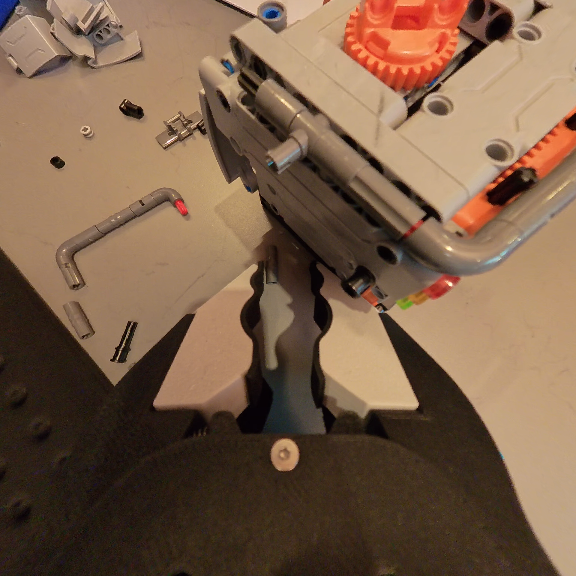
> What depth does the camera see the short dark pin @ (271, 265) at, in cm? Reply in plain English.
From where the picture was taken, the short dark pin @ (271, 265) is about 15.4 cm away.
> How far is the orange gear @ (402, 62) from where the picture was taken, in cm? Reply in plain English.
The camera sees the orange gear @ (402, 62) at a depth of 6.0 cm.
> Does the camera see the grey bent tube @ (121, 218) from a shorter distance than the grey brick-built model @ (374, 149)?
no
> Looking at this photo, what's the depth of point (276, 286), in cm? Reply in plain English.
Seen from the camera, point (276, 286) lies at a depth of 15.3 cm.
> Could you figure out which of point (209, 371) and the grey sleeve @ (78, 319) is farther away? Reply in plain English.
Of the pair point (209, 371) and the grey sleeve @ (78, 319), the one farther out is the grey sleeve @ (78, 319).
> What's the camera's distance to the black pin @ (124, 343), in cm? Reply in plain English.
The black pin @ (124, 343) has a depth from the camera of 14.0 cm.
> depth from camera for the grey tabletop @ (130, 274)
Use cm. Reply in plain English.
Measured from the camera, the grey tabletop @ (130, 274) is 15.7 cm away.
